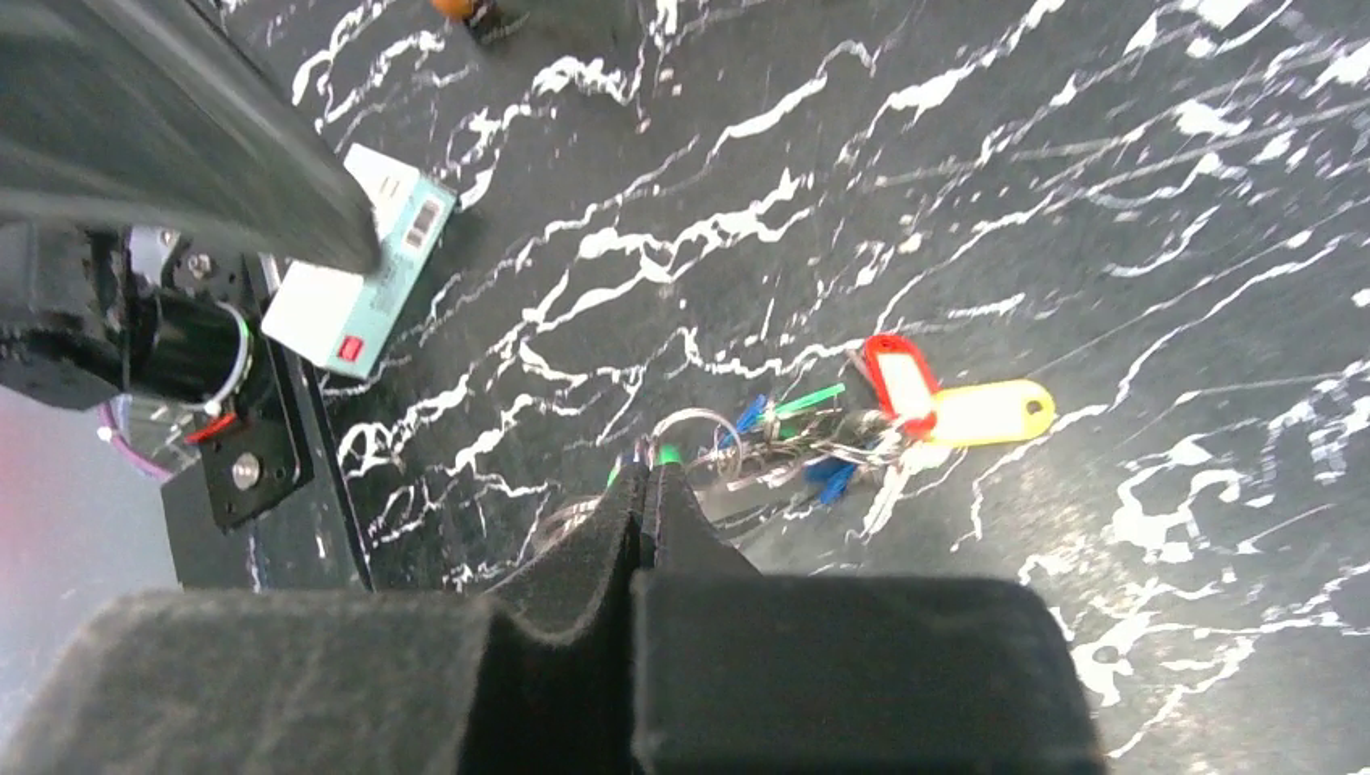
To drag the red tag at (897, 364) toward the middle of the image, which side of it do you hold, right or left?
left
Left or right: which direction should I push the red tag at (897, 364) to close its gap with the photo's centre line?
left
In a left-to-right mirrored copy of this picture, which half holds the yellow tag at (1000, 412): right or left?
left
